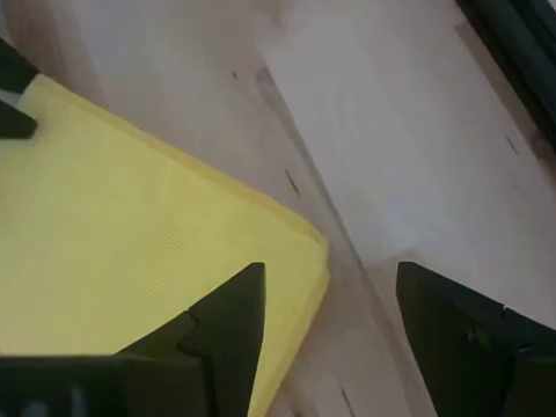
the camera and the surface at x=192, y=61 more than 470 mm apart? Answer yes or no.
No.
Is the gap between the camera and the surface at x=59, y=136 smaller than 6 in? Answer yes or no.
No.
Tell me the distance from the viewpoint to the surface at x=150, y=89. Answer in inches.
8.0 in.
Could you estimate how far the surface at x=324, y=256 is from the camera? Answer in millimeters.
166 mm.
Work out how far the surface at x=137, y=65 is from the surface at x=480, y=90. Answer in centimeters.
17.5 cm.
